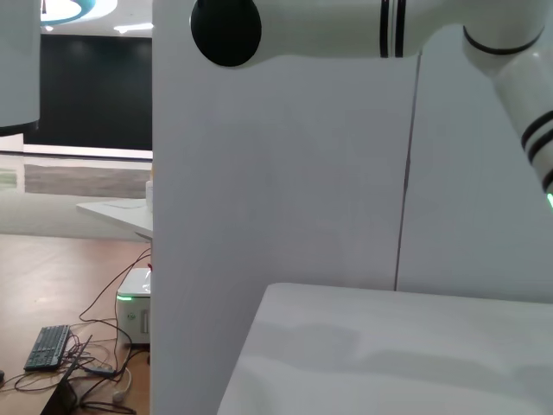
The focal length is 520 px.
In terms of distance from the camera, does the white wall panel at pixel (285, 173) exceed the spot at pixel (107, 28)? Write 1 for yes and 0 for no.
0
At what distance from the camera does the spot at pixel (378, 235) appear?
The spot at pixel (378, 235) sits about 0.80 metres away.
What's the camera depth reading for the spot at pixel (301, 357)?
0.56 metres, roughly.
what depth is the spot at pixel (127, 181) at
Around 3.84 metres.
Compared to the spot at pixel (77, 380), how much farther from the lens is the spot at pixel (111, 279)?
1.07 metres.
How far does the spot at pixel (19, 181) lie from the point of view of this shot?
About 3.94 metres.
